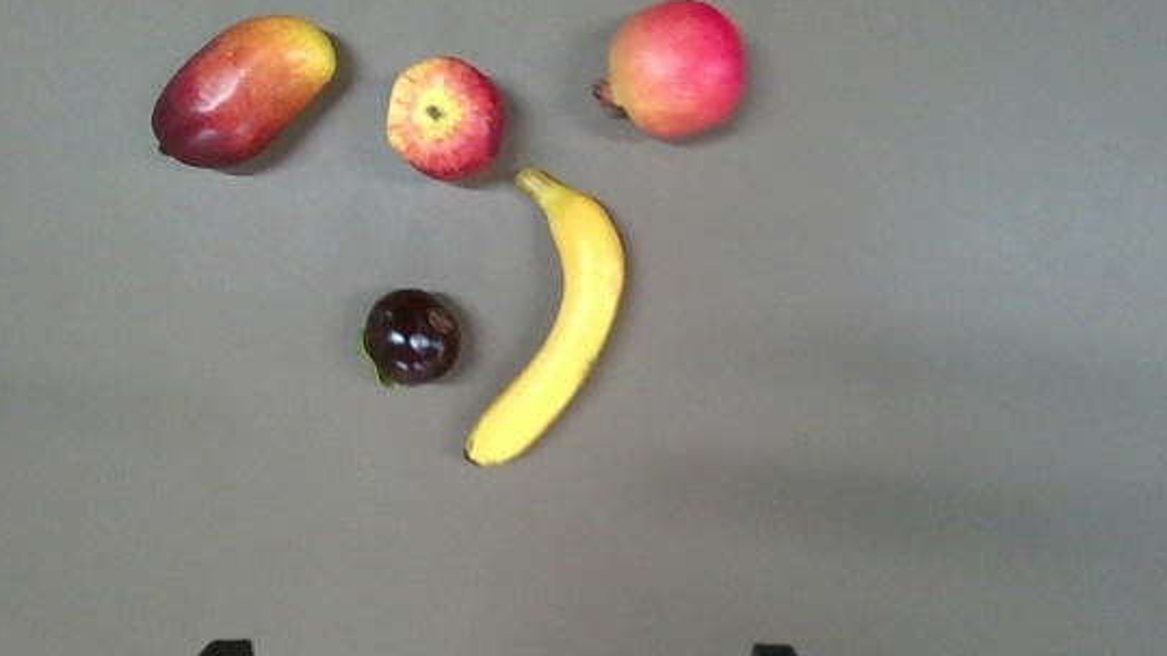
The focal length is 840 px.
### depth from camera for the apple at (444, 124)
About 47.6 cm.

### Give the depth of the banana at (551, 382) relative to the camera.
About 52.0 cm.

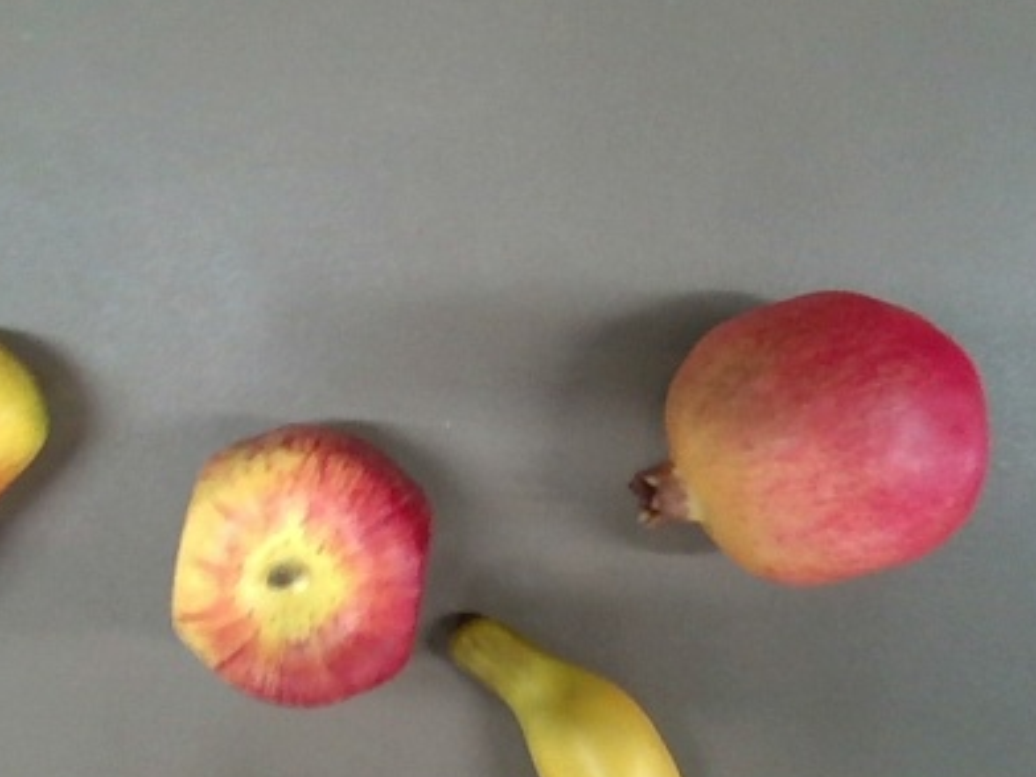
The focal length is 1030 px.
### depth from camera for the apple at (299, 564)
About 24.6 cm.

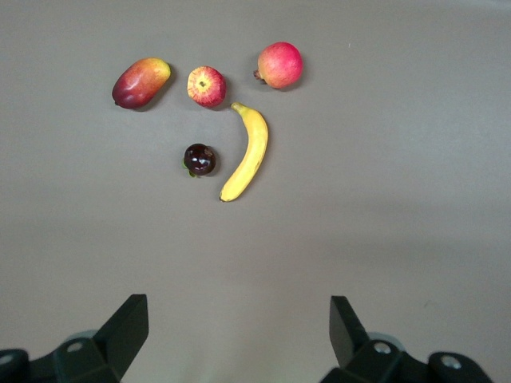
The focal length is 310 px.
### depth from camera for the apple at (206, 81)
About 54.1 cm.

